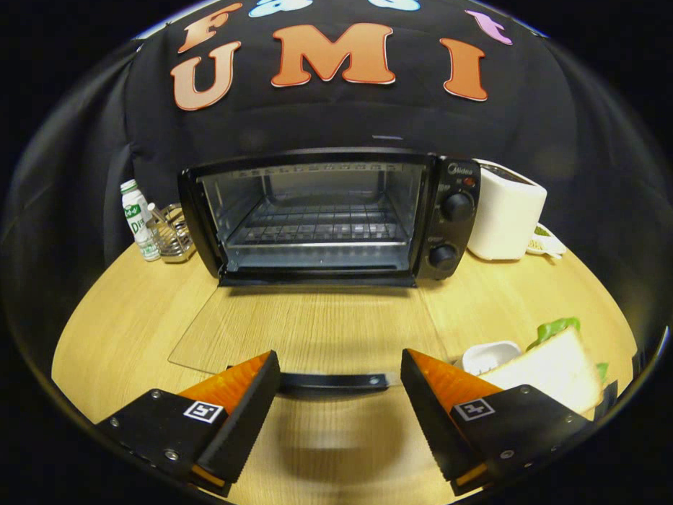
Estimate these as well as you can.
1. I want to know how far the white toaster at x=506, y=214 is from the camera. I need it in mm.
289 mm
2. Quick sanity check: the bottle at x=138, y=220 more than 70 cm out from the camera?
no
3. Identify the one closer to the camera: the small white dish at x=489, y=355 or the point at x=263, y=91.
the small white dish at x=489, y=355
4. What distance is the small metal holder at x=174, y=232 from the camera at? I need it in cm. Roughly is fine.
35 cm
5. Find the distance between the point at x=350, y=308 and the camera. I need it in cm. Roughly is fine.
28 cm
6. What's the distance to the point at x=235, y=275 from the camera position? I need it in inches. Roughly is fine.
11 in
